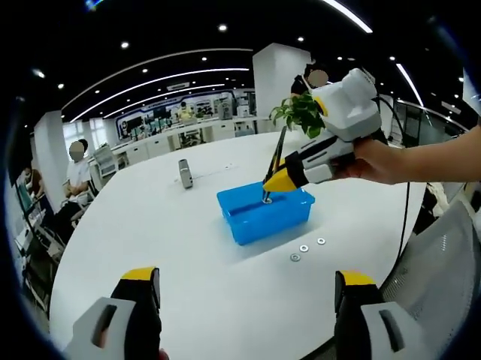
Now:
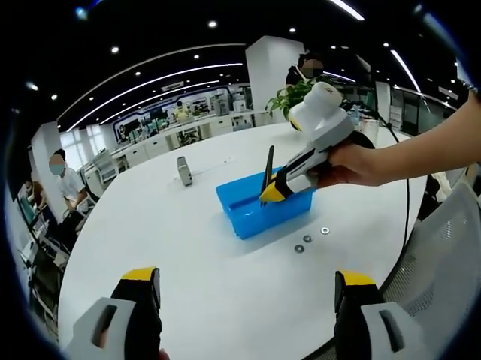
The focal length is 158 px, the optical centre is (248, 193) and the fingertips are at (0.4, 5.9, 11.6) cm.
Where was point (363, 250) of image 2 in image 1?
[357, 261]
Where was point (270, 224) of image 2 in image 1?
[268, 232]
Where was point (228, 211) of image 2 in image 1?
[228, 216]
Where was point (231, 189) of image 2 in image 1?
[231, 195]
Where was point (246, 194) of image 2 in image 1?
[246, 201]
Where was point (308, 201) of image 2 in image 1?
[306, 212]
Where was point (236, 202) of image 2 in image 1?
[236, 208]
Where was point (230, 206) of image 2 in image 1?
[230, 212]
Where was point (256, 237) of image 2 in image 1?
[254, 244]
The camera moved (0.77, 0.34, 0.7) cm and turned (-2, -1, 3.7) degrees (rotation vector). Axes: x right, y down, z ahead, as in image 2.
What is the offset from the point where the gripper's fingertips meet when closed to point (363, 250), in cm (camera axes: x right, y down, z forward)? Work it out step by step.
Same point in image 1: (357, 261)
Lens distortion: too large to triangulate
Depth ≈ 19.8 cm
Right of the camera ≈ 18.9 cm
Down from the camera ≈ 9.4 cm
Offset = (right, down, depth) - fingertips = (18.9, 9.4, 19.8) - (0.4, 5.9, 11.6) = (18.5, 3.5, 8.2) cm
Between the fingers? no
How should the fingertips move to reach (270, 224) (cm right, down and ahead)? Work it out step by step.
Same point in image 1: (268, 232)
Lens distortion: small
Without the rotation = (268, 232) rotated by (2, 1, -3.7) degrees = (273, 225)
Disparity in x = 273 - 270 = 3 px, too small to triangulate
Depth ≈ 27.2 cm
Right of the camera ≈ 3.8 cm
Down from the camera ≈ 5.5 cm
Offset = (right, down, depth) - fingertips = (3.8, 5.5, 27.2) - (0.4, 5.9, 11.6) = (3.4, -0.4, 15.6) cm
Between the fingers? no
